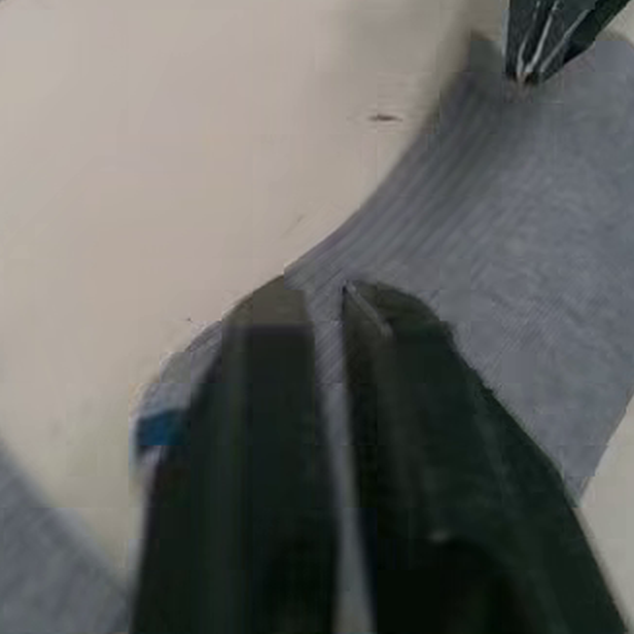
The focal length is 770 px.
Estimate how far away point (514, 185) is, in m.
0.194
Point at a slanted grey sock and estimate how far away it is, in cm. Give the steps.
Pixel: (566, 218)
Opposite edges: (357, 213), (623, 415)
Size in the image = √((623 - 357)² + (415 - 213)²) = 334 px
True size ≈ 7.4 cm
Depth = focal length × true size / size in the image = 770 × 7.4 / 334 = 17.1 cm
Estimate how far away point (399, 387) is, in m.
0.071
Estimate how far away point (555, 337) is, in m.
0.167
